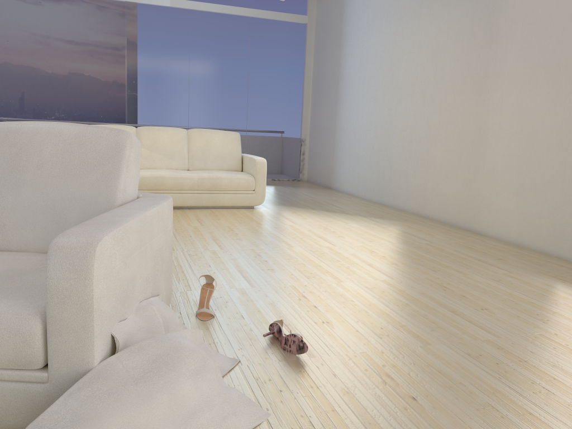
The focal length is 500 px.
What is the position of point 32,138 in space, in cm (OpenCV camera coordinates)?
(-95, -29, 186)

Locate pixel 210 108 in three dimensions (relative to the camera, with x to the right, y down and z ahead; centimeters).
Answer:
(-126, -178, 832)

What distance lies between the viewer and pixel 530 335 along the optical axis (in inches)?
88.9

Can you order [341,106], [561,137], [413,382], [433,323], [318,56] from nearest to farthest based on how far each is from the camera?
[413,382], [433,323], [561,137], [341,106], [318,56]

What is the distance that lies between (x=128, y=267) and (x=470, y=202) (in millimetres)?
4037

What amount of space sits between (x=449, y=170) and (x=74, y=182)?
4135mm

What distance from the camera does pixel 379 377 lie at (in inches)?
70.9

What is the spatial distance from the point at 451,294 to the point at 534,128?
2.04 metres

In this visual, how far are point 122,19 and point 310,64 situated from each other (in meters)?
7.86

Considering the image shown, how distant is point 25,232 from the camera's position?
1.79 meters

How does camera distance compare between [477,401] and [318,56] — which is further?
[318,56]

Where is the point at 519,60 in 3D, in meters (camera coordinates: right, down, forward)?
(1.99, -1.31, 4.22)

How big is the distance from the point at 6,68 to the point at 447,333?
40.4 feet

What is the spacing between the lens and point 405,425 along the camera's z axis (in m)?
1.50

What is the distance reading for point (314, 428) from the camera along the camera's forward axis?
147 centimetres

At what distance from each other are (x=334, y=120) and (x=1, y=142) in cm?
637

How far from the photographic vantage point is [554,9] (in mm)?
3869

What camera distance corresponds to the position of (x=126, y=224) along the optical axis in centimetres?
148

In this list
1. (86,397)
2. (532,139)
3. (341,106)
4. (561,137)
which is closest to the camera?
(86,397)

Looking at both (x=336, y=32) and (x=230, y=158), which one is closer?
(x=230, y=158)

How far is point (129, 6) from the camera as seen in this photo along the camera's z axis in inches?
302

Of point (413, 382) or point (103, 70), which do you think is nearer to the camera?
point (413, 382)

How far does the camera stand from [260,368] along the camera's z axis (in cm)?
182
